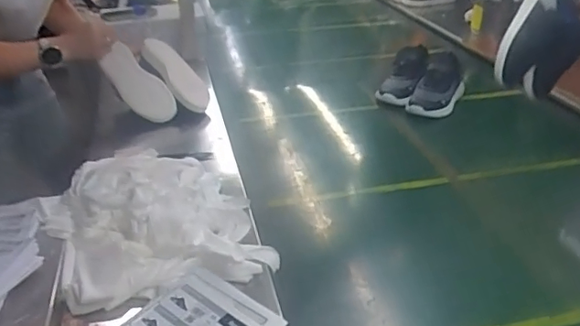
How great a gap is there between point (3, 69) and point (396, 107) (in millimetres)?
826

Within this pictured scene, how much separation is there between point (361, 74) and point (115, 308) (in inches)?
37.85

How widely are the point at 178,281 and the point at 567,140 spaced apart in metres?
0.939

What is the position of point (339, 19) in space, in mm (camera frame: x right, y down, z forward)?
(182, -523, 1976)

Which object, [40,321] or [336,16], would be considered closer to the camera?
[40,321]

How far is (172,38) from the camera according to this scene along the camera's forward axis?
4.818ft

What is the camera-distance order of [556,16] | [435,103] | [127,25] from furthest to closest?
[127,25] → [435,103] → [556,16]

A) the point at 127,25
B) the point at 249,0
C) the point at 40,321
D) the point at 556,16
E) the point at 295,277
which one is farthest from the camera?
the point at 249,0

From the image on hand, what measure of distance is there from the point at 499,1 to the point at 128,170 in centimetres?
125.7

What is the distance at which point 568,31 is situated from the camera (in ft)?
3.476

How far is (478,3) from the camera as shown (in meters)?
1.586

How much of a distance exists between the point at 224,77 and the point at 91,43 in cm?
43.5

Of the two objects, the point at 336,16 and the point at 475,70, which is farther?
the point at 336,16

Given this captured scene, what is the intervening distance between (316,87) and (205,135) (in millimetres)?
542

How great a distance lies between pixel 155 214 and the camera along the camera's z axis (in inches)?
29.71

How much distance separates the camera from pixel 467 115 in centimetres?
124.6

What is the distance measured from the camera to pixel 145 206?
75.6 centimetres

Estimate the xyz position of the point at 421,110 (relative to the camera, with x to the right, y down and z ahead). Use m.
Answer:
(0.290, -0.116, 1.195)

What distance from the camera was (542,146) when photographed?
4.073ft

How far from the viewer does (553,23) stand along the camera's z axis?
105.1cm

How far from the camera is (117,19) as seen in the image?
150.4cm

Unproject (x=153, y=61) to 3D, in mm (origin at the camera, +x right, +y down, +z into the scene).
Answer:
(-303, -224, 1199)

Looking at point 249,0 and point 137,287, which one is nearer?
point 137,287
